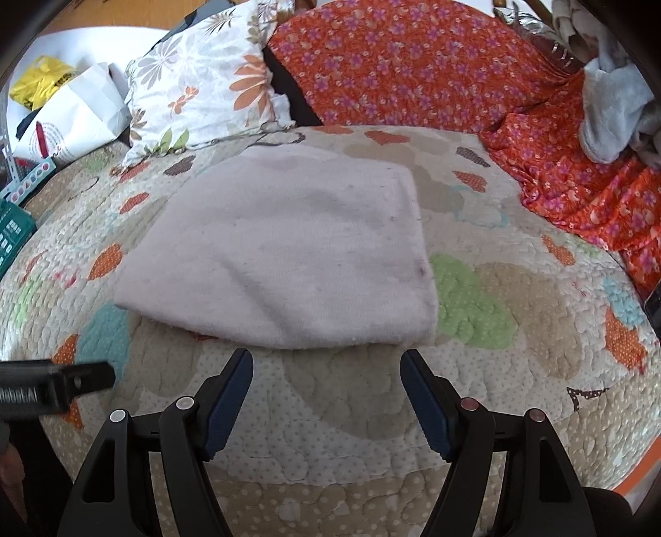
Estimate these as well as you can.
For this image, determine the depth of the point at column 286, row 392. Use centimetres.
13.1 centimetres
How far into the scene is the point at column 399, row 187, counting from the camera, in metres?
0.132 metres
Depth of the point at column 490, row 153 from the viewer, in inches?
15.9 inches
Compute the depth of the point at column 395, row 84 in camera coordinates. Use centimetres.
42.9 centimetres
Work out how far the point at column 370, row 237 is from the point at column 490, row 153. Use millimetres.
496 millimetres
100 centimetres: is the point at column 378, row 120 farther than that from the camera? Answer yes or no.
No
